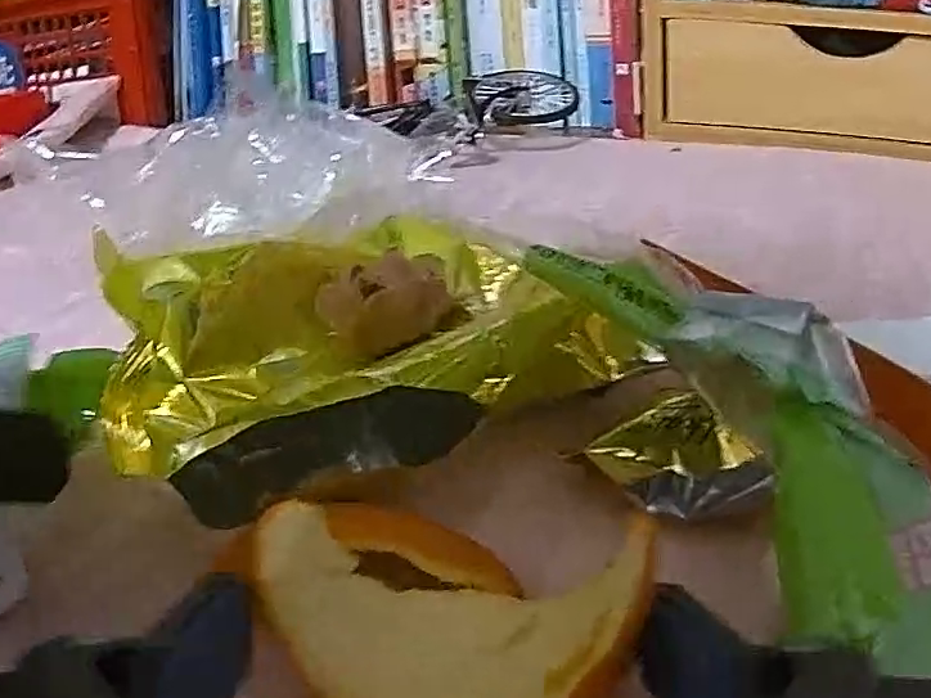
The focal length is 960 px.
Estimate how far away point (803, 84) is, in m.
0.562
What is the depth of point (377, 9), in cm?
67.5
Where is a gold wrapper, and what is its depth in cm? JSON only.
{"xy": [679, 463], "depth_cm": 21.3}
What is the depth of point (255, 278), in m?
0.231
